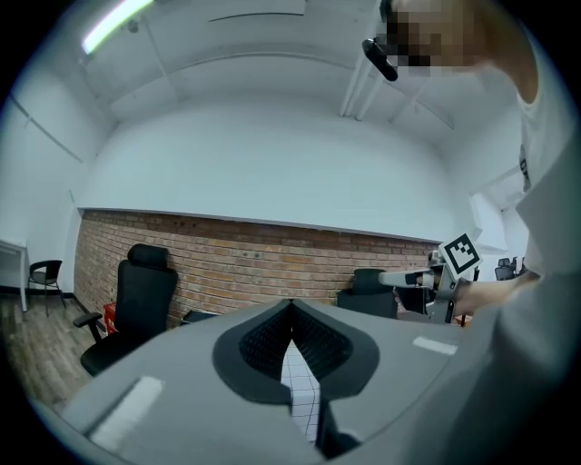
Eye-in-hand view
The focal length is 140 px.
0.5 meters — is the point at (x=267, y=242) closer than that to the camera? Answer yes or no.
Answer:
no
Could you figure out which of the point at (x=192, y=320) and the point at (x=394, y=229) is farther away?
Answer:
point at (x=394, y=229)
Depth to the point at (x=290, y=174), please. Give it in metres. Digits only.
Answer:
0.953
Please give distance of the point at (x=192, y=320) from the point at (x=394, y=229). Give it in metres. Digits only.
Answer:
1.458
